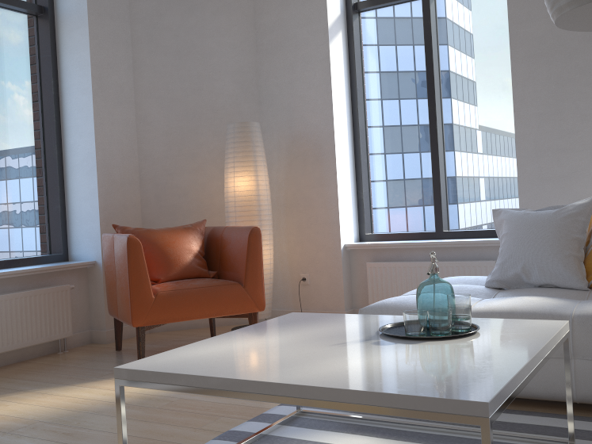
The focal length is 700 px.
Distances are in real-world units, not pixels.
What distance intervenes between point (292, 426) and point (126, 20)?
12.0 ft

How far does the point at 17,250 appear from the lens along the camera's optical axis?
4.90 metres

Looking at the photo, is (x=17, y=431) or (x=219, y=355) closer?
(x=219, y=355)

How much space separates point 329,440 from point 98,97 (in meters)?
3.32

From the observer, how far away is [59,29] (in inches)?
201

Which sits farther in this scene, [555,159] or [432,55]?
[432,55]

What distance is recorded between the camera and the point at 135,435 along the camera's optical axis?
2.85 m

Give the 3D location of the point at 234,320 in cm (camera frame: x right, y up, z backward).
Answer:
(-49, -78, -557)

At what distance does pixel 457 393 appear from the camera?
1615mm

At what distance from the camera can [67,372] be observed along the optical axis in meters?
4.11

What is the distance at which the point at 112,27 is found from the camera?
518 centimetres

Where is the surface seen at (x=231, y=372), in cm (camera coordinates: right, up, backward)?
(-18, -41, -193)

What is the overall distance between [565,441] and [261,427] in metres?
1.12

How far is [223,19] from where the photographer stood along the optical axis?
5.56 metres

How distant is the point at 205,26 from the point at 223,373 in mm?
4135

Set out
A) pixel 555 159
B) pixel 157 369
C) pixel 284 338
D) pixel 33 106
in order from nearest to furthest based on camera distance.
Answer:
pixel 157 369 → pixel 284 338 → pixel 555 159 → pixel 33 106

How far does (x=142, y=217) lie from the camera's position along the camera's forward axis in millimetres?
5382

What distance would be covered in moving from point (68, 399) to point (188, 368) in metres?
1.74

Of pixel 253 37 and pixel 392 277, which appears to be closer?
pixel 392 277

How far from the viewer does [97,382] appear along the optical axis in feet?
12.5

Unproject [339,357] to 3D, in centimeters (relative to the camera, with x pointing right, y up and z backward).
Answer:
(13, -39, -206)

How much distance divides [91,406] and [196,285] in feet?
3.69

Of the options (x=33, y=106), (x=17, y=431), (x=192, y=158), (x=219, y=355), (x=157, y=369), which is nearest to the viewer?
(x=157, y=369)
